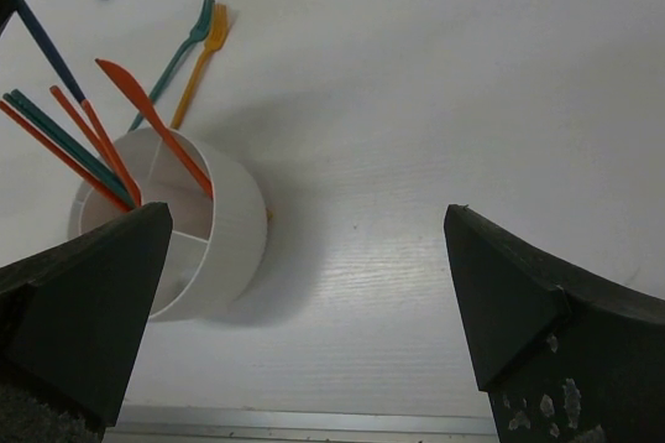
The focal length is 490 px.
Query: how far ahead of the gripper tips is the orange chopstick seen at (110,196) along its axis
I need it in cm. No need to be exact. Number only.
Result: 11
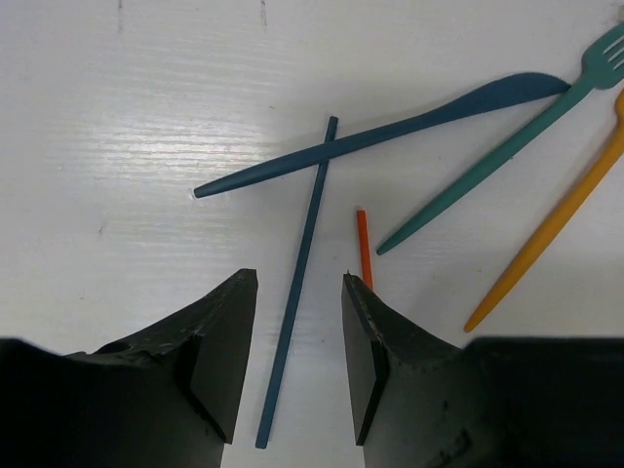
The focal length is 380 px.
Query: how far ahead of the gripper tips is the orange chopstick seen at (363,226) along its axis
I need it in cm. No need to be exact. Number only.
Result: 5
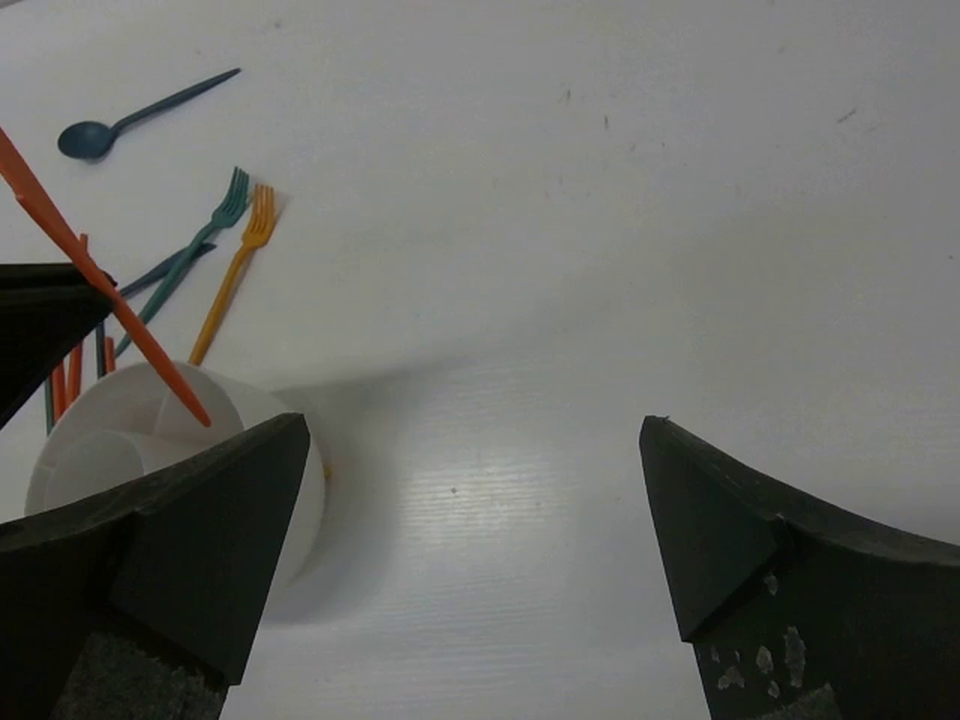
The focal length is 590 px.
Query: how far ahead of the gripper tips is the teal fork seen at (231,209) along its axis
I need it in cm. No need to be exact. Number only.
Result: 30
